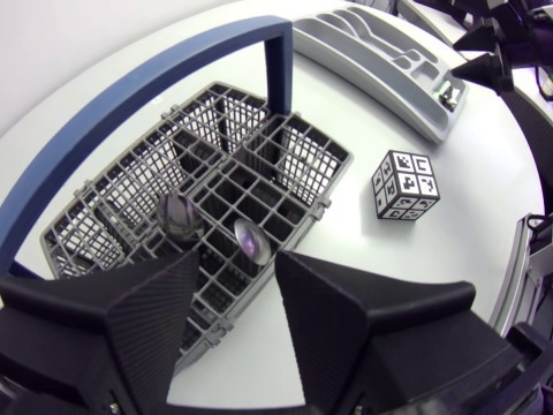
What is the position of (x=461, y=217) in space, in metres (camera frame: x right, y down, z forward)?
(0.279, 0.020, 0.319)

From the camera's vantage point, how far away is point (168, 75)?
3.30 inches

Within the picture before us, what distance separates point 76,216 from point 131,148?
72 millimetres

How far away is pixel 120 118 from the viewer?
0.250 ft

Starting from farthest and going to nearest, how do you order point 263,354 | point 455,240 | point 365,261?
point 455,240, point 365,261, point 263,354

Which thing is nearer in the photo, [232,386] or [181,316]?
[181,316]

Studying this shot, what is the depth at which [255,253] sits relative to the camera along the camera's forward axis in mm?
139

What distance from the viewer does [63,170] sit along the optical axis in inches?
2.62

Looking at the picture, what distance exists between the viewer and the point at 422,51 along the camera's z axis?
1.530 ft

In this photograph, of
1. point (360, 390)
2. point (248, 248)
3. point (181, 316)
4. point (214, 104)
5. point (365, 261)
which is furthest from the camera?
point (365, 261)

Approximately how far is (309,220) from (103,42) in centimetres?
61.9

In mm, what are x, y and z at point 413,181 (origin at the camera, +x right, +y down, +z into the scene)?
(154, -26, 263)

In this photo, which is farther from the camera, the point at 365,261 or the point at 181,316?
the point at 365,261

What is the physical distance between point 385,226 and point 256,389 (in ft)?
0.764

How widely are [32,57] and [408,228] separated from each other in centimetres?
74.5

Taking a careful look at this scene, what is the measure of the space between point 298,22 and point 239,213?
459 mm

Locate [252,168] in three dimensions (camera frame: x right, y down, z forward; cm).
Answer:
(-1.7, -2.9, 19.2)

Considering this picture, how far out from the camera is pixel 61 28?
0.998ft

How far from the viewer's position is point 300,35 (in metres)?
0.399

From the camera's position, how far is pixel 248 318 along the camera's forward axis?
0.809 ft

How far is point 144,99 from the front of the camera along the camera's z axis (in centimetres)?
8.0

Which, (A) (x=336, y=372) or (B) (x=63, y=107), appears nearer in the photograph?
(A) (x=336, y=372)

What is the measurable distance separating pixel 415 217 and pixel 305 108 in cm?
22.4
